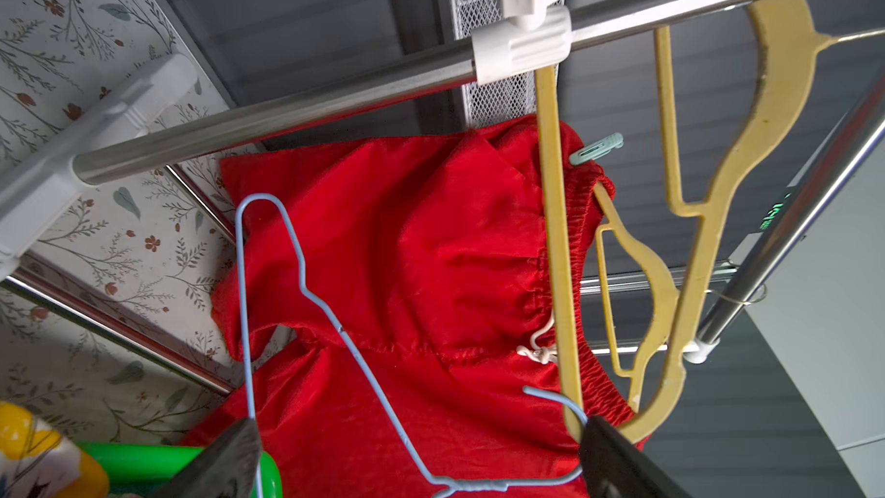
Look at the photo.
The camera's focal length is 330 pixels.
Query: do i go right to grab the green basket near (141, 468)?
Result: nope
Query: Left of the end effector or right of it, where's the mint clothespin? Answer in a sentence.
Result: Relative to my fingers, the mint clothespin is on my right.
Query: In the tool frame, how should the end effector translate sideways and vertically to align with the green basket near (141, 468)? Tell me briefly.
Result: The gripper should go 19.2 cm left and 14.2 cm down.
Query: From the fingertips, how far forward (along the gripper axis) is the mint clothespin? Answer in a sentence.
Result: The forward offset of the mint clothespin from the gripper's fingertips along the approach axis is 30.1 cm.
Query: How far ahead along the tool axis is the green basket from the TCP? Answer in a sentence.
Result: Depth-wise, along the approach, the green basket lies in front of the fingers by 7.5 cm.
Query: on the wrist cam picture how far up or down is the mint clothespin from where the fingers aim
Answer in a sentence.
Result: According to the wrist camera, the mint clothespin sits relative to the claw's center line at 1.4 cm up.
